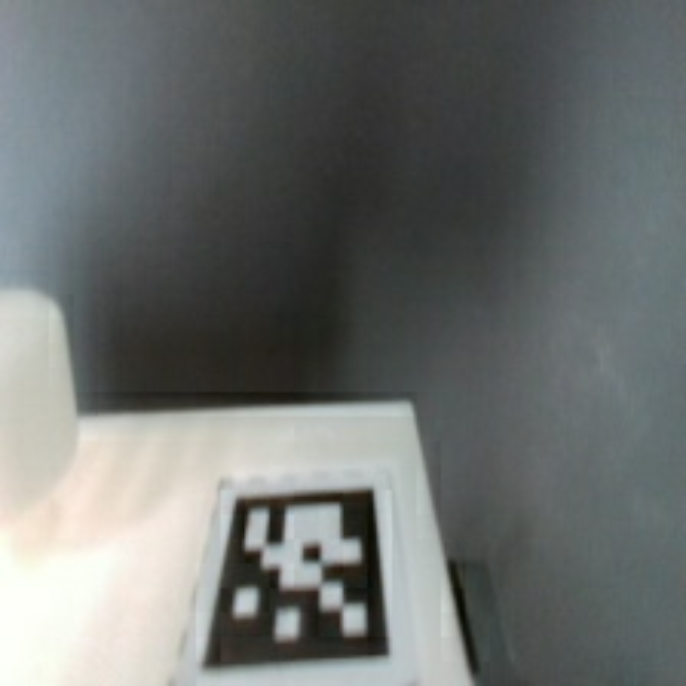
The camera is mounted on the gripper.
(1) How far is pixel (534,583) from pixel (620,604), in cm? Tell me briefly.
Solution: Going straight from pixel (534,583) to pixel (620,604) covers 2.4cm.
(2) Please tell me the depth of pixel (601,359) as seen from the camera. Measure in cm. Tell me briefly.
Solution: From where the picture was taken, pixel (601,359) is about 11.8cm away.
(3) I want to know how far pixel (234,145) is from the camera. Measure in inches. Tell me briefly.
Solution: Pixel (234,145) appears at a camera distance of 4.3in.
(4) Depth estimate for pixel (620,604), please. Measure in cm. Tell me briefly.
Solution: In camera coordinates, pixel (620,604) has a depth of 13.0cm.
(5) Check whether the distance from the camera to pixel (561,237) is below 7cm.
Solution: No.
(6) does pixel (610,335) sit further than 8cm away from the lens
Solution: Yes.
